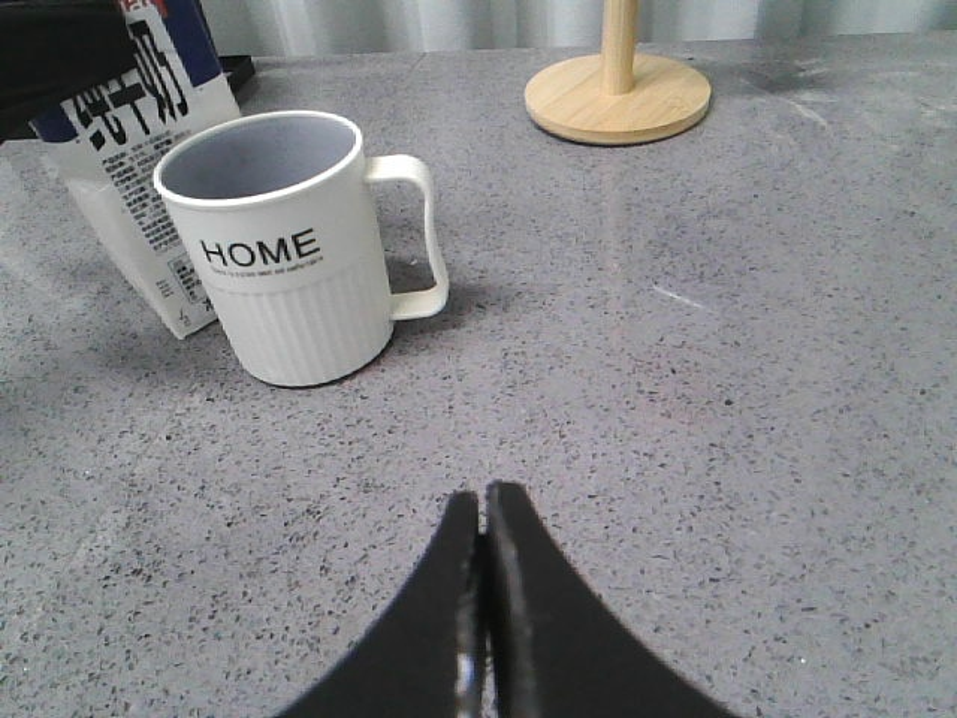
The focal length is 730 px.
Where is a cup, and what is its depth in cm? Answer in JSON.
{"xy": [266, 198], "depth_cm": 26.8}
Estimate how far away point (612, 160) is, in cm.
46.6
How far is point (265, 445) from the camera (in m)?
0.31
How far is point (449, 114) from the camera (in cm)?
54.6
